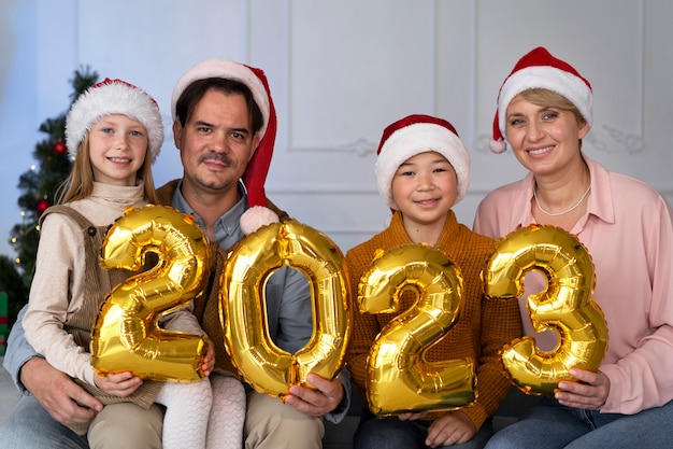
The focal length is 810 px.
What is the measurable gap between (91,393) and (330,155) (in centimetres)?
256

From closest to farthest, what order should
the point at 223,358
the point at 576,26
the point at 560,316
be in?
the point at 560,316 < the point at 223,358 < the point at 576,26

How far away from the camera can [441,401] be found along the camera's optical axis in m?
1.87

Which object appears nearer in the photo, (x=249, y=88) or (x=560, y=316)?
(x=560, y=316)

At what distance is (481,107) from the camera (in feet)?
14.0

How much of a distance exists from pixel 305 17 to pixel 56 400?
2.86 meters

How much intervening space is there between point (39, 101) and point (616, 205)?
3303 mm

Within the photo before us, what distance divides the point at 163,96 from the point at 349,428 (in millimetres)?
2526

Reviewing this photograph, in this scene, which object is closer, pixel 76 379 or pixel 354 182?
pixel 76 379

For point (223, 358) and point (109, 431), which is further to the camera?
point (223, 358)

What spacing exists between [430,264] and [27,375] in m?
1.04

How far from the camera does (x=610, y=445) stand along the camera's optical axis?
6.18 ft

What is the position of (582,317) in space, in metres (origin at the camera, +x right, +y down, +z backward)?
(0.56, 0.21, -1.83)

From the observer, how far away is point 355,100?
429 cm

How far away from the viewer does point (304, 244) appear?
183cm

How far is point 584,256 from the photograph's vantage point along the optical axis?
1.84m

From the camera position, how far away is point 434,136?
2.22 meters

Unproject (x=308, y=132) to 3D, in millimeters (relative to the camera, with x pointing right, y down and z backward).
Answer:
(-153, -489, -4316)

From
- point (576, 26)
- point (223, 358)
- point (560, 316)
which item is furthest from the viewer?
point (576, 26)

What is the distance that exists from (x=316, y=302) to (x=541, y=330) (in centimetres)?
53

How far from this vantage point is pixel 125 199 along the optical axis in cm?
222

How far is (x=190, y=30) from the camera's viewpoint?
4.32m

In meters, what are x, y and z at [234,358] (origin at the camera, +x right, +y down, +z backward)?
(-0.23, 0.30, -1.84)
